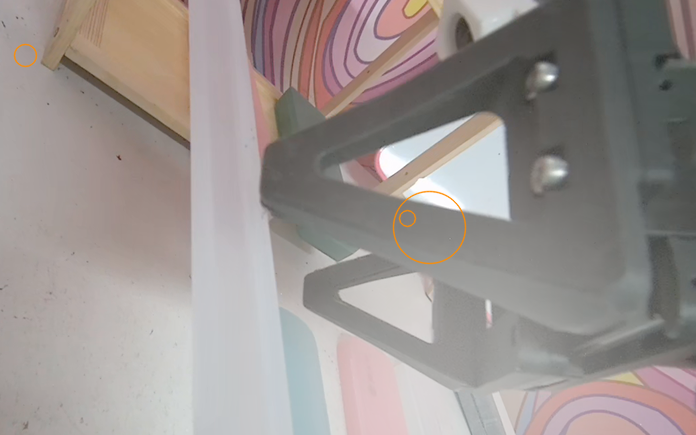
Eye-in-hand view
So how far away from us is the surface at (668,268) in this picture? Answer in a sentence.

It's 11.2 centimetres away.

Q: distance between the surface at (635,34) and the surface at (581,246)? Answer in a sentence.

My estimate is 4.9 centimetres.

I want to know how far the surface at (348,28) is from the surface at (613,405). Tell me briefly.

~65.1 centimetres

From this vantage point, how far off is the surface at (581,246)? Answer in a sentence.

I'd say 10.0 centimetres.

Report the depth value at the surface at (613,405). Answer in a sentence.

It's 74.1 centimetres away.

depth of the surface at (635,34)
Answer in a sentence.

I'd say 11.8 centimetres.

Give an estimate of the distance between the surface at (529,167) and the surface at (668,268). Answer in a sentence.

My estimate is 3.5 centimetres.

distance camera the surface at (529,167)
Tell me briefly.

11.5 centimetres or so.

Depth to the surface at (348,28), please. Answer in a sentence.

That's 65.7 centimetres.

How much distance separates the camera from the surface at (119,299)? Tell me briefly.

Estimated at 24.2 centimetres.

